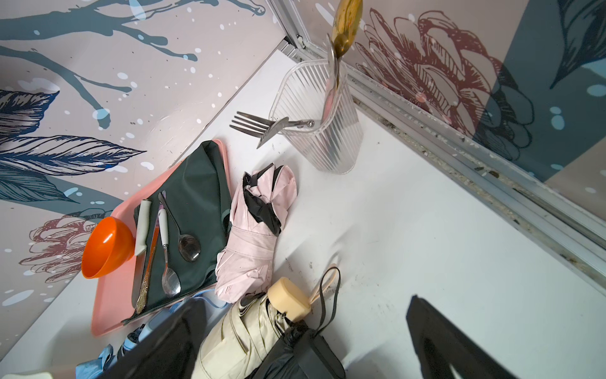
Give me the range from the camera to the spot at pixel [239, 364].
=> about 23.6 cm
What's the range from the camera to the spot at pixel [332, 63]?
=> about 19.6 cm
Give me the range from the camera to the spot at pixel [71, 278].
=> about 59.7 cm
Which is closer: the spot at pixel [215, 196], the spot at pixel [516, 358]?
=> the spot at pixel [516, 358]
what depth is the spot at pixel [313, 318] at
=> about 26.1 cm
What is the distance between the camera and the spot at pixel [416, 249]?
=> about 23.7 cm
Estimate the true distance between the spot at pixel [215, 196] and the spot at pixel [313, 318].
=> about 25.0 cm
